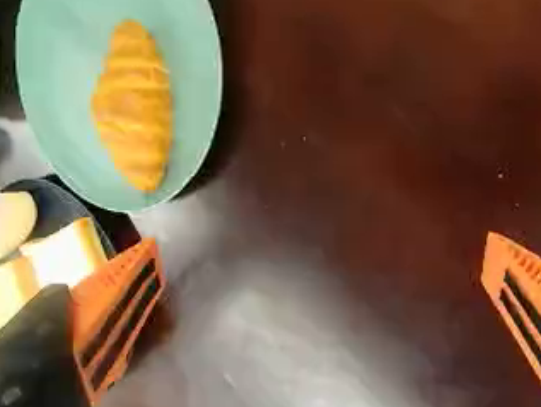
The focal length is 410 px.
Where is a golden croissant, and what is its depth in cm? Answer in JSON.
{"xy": [132, 96], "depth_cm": 32.3}
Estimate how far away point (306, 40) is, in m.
0.30
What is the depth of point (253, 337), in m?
0.36
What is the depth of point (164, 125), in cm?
34.0
